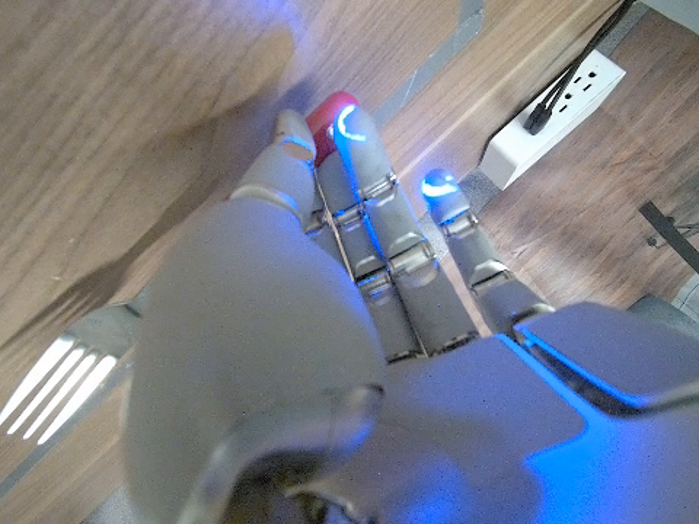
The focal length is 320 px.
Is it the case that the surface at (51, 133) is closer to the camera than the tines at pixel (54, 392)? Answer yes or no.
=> yes
